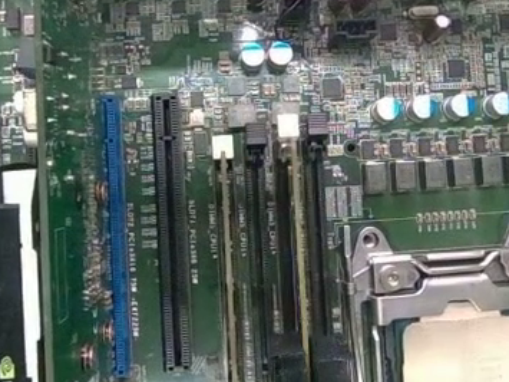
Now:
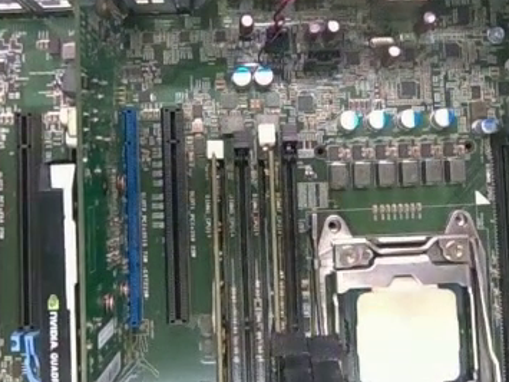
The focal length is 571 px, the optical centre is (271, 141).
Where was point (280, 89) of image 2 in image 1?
[300, 71]
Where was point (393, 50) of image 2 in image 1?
[441, 21]
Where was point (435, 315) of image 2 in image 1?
[498, 348]
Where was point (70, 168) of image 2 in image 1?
[30, 175]
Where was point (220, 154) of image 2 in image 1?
[229, 152]
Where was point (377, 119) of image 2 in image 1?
[423, 107]
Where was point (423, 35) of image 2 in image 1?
[473, 3]
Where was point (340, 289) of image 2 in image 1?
[381, 319]
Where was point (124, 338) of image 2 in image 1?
out of view
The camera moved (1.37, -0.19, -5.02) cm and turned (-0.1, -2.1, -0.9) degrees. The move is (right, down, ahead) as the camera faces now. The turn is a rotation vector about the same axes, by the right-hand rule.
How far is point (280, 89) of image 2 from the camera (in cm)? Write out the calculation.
Match in image 1: (300, 71)
Lens distortion: small
Without the rotation = (300, 71) rotated by (0.1, 2.1, 0.9) degrees = (322, 70)
Parallax in x = 322 - 280 = 42 px
Pixels from centre = 322 - 271 = 51 px
Depth = (focal length × move right - pixels from centre × move ahead) / parallax = (571 × 1.37 - 51 × (-5.02)) / 42 = (782.27 - (-256.02)) / 42 = 1038.29 / 42 = 24.7 cm
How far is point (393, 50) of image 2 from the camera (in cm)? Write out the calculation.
Match in image 1: (441, 21)
Lens distortion: small
Without the rotation = (441, 21) rotated by (0.1, 2.1, 0.9) degrees = (466, 21)
Parallax in x = 466 - 393 = 73 px
Pixels from centre = 466 - 271 = 195 px
Depth = (focal length × move right - pixels from centre × move ahead) / parallax = (571 × 1.37 - 195 × (-5.02)) / 73 = (782.27 - (-978.9)) / 73 = 1761.17 / 73 = 24.1 cm
